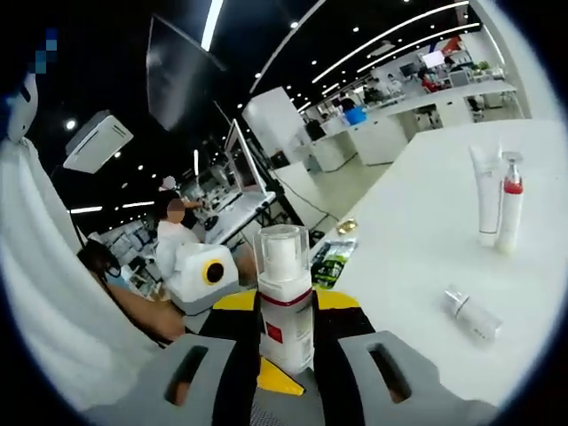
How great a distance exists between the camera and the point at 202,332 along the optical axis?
0.06m

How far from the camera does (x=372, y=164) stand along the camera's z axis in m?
2.88

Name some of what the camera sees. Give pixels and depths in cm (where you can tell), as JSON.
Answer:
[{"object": "packet", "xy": [327, 259], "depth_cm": 45.2}, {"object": "bottle", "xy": [284, 310], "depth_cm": 9.3}, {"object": "tube", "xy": [485, 197]}]

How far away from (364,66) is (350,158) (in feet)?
11.88

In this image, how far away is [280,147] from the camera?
4521 millimetres

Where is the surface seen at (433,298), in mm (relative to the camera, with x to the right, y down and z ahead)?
(234, 141, 202)

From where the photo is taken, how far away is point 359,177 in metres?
2.79

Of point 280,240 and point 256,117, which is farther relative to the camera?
point 256,117

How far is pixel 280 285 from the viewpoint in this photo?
9.3 centimetres

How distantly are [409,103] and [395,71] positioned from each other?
10.226 feet

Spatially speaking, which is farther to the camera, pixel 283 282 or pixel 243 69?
pixel 243 69

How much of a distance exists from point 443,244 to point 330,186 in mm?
2929

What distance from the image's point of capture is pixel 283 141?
4412 mm

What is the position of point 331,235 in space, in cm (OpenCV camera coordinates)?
(13.6, 7.8, 54.2)

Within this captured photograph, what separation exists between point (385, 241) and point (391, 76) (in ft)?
19.75

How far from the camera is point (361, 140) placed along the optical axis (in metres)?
2.70

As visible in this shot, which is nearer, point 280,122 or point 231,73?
point 231,73

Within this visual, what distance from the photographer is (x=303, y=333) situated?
98 mm
